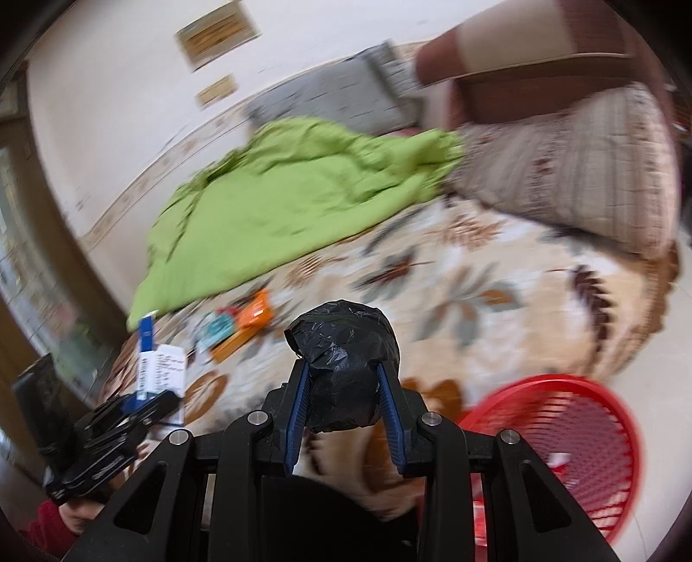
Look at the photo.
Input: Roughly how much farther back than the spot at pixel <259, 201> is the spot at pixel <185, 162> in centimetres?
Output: 12.4
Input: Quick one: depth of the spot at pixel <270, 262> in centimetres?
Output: 69.2
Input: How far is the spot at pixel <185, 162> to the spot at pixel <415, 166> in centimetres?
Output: 93.1
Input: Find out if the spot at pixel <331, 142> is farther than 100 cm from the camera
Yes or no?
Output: no
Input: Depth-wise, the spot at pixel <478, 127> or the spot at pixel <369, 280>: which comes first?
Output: spot at pixel <369, 280>
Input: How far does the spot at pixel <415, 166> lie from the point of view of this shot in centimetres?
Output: 62.7
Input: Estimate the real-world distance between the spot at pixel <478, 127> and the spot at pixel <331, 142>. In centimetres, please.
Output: 47.3
